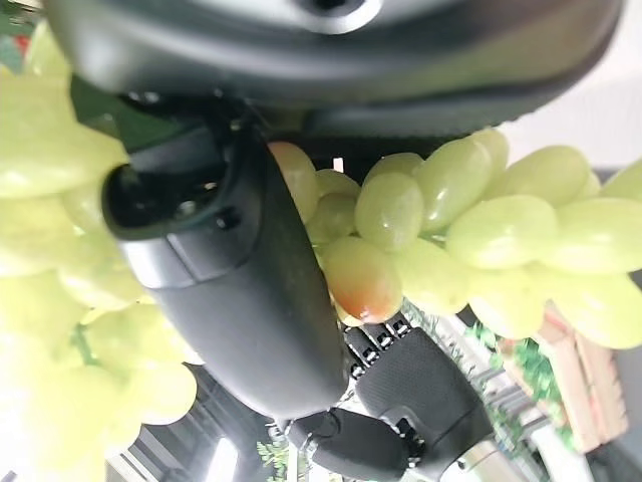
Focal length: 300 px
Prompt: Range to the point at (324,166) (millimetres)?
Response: About 115 mm.

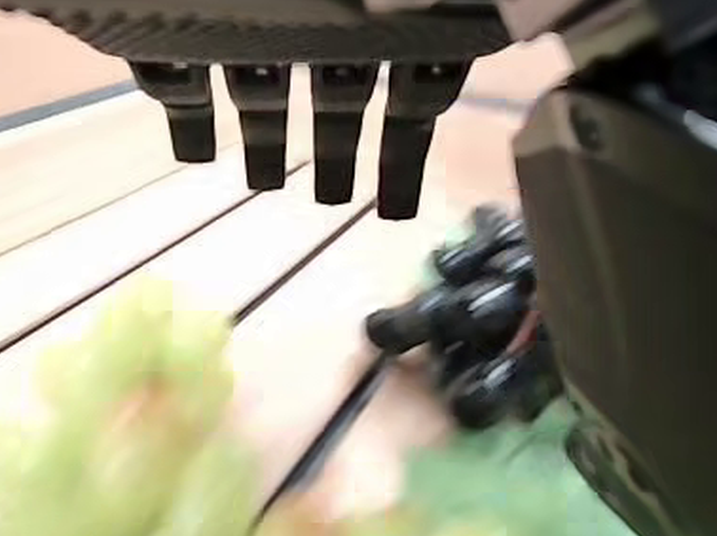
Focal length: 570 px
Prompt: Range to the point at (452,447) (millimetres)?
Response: About 188 mm.

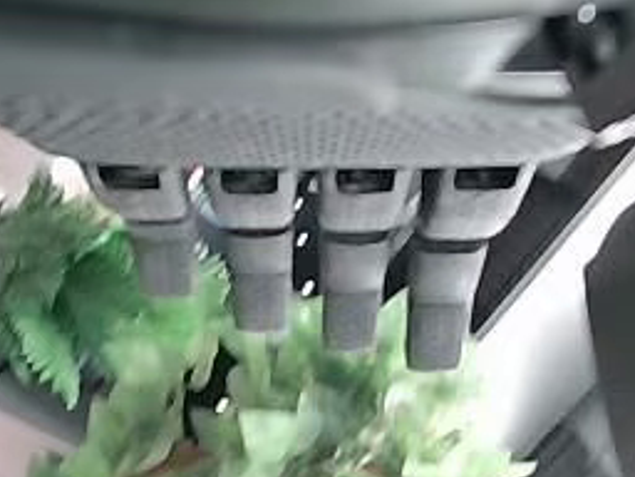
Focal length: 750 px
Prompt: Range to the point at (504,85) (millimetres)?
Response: About 69 mm.

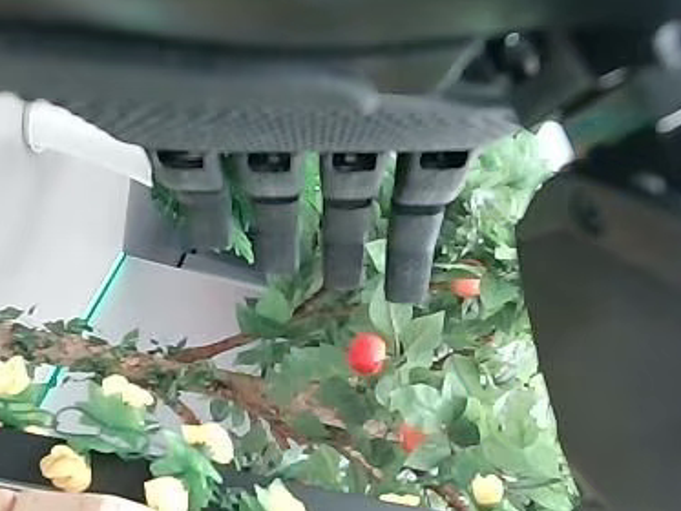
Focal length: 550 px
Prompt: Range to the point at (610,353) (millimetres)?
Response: About 83 mm.

